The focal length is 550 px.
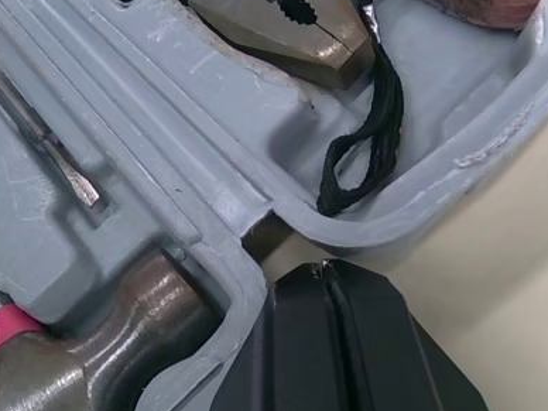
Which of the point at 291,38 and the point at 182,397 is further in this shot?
the point at 291,38

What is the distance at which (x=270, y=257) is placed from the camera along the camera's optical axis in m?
0.099

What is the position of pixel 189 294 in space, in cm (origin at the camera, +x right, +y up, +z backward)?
(-1.5, -1.5, -9.5)

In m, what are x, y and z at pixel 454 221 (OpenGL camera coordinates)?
(0.033, -0.003, -0.101)

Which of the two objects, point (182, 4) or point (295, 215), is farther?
point (182, 4)

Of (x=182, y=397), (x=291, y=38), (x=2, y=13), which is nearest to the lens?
(x=182, y=397)

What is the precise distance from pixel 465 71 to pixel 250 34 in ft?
0.140

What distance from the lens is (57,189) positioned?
115mm

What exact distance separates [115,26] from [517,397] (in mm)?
110

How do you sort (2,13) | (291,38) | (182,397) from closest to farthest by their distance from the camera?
(182,397) < (291,38) < (2,13)

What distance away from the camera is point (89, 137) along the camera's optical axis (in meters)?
0.116

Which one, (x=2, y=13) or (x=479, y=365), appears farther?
(x=2, y=13)

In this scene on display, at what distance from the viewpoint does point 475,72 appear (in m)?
0.105

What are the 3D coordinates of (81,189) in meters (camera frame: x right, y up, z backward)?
(-0.040, 0.003, -0.115)

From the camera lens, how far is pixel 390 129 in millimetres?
103

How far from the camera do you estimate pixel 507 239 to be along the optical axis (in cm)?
9.6

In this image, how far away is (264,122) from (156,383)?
51 mm

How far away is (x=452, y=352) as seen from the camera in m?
0.093

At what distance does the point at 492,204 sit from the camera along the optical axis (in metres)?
0.099

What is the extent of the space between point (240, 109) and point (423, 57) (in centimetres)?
3.7

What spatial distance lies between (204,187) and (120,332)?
30 mm

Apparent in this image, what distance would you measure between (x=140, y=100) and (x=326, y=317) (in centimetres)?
6.3

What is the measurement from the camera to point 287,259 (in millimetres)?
99
